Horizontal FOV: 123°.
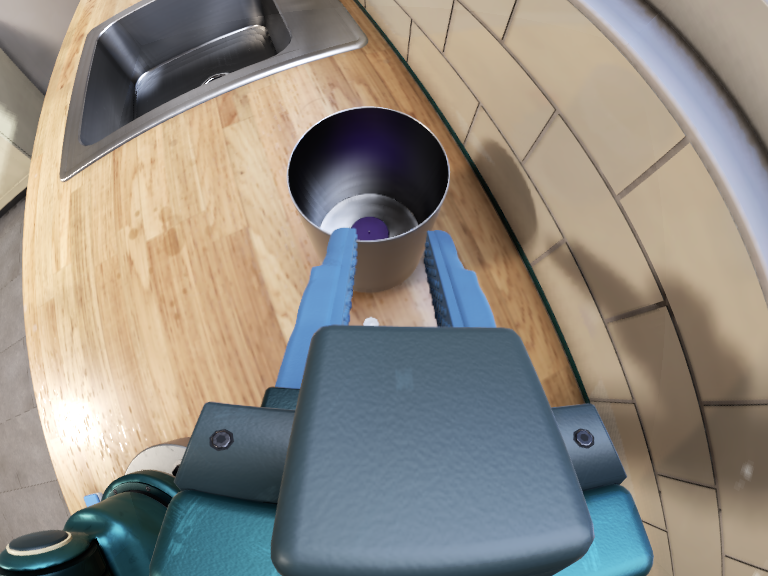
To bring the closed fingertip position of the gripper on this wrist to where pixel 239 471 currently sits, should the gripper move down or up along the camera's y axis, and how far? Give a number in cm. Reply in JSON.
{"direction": "down", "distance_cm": 5.1}

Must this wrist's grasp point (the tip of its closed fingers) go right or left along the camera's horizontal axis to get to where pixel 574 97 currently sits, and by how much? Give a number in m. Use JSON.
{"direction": "right", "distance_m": 0.122}

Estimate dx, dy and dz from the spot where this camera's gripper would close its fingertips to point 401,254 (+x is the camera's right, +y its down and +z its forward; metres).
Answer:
(0.009, -0.003, 0.079)

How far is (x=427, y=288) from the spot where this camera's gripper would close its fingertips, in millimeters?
180

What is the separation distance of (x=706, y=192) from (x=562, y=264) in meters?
0.162

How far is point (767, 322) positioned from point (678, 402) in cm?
10.3

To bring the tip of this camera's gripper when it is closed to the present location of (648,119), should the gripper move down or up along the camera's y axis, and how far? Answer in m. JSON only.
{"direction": "up", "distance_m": 0.072}

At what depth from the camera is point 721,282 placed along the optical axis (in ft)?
0.435

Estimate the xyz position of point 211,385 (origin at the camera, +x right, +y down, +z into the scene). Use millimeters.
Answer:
(-168, 95, 313)

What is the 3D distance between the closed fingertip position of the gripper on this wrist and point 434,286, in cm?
4.1

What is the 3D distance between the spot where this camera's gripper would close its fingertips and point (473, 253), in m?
0.205

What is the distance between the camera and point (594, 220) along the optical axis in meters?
0.225

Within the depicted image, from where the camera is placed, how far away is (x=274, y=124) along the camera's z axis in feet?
1.264

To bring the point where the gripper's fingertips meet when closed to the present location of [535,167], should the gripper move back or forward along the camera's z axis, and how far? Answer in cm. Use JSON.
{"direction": "forward", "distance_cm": 10.0}

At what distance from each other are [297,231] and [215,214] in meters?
0.098

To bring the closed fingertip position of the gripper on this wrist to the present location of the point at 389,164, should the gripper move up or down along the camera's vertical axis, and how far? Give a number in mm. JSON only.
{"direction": "up", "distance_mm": 88}

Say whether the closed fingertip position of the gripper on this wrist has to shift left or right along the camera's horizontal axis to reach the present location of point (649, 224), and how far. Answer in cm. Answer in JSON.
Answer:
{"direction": "right", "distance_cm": 15.9}

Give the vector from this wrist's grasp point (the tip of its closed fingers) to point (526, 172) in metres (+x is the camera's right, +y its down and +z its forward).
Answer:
(0.121, -0.080, 0.117)

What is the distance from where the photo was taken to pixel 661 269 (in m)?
0.177

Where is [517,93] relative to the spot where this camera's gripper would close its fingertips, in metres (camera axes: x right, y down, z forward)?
(0.103, -0.134, 0.075)
